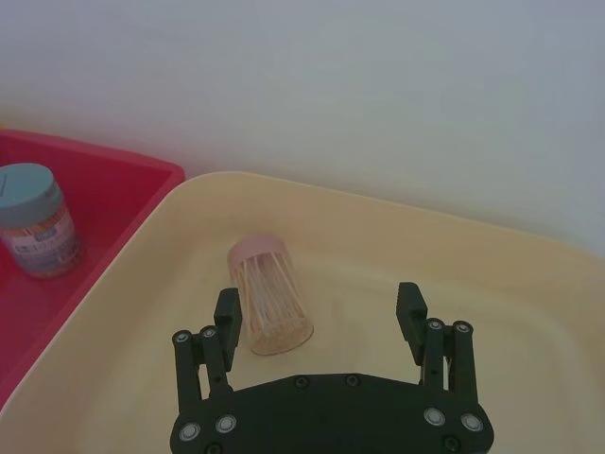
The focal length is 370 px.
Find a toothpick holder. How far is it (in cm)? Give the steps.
Location: (269, 298)
Endpoints: (253, 235), (285, 352)
Apparent size = √((285 - 253)² + (352 - 235)²) = 121 px
Actual size ≈ 9.4 cm
Depth = focal length · actual size / apparent size = 370 · 9.4 / 121 = 28.7 cm
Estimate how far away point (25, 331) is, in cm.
26.9
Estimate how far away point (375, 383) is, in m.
0.112
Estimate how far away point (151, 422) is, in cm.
23.5
